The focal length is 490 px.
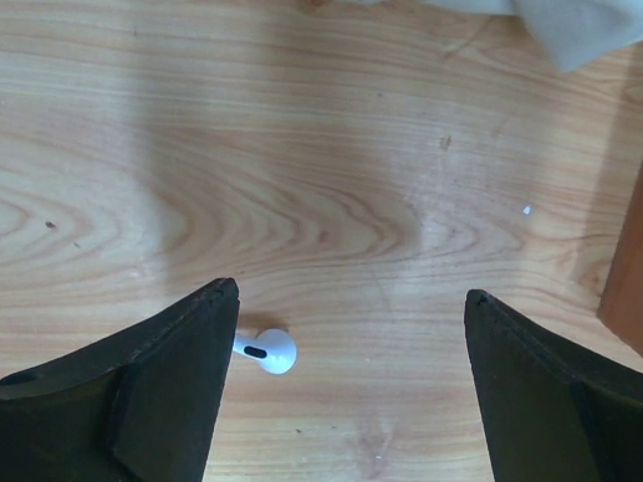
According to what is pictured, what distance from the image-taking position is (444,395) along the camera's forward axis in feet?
0.65

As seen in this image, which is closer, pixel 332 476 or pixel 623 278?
pixel 623 278

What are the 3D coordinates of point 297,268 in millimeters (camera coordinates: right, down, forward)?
(-8, 10, 171)

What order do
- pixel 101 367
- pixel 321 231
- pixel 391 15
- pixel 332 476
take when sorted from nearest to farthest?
pixel 101 367 < pixel 391 15 < pixel 321 231 < pixel 332 476

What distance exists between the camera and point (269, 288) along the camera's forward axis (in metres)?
0.17

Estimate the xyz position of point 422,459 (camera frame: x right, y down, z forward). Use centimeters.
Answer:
(4.4, 9.5, 20.9)

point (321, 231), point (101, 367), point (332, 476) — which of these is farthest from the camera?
point (332, 476)

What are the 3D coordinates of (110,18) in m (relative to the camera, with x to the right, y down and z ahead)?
(-0.059, -0.063, 0.137)

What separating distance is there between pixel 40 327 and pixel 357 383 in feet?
0.38

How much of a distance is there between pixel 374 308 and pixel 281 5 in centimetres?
10.6

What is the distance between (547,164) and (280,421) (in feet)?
0.46

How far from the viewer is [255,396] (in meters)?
0.19

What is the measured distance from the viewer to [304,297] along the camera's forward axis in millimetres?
175

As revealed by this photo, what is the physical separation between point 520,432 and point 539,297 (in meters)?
0.10

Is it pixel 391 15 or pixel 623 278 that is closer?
pixel 391 15

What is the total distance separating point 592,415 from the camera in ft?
0.22

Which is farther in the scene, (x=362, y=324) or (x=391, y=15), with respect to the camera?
(x=362, y=324)

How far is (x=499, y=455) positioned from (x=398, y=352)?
0.08 meters

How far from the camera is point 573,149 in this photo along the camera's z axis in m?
0.17

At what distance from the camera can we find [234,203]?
0.16m

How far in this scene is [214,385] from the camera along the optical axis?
0.425 feet

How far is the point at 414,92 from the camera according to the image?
153 millimetres

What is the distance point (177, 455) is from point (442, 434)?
0.14m
